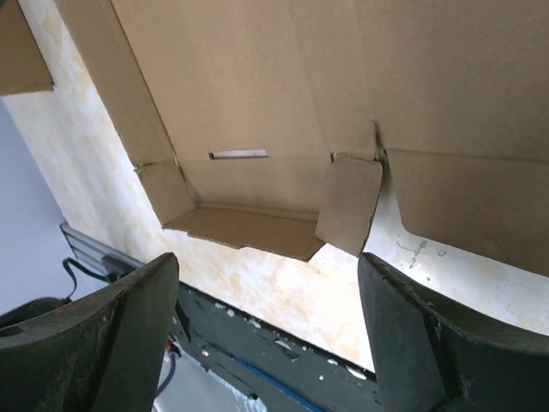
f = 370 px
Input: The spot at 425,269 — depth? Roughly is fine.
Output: Around 0.15 m.
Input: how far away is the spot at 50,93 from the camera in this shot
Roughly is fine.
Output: Estimated at 0.39 m.
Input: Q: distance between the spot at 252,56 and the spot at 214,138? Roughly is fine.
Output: Straight line: 0.06 m.
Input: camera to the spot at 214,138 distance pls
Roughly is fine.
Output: I'd say 0.21 m.
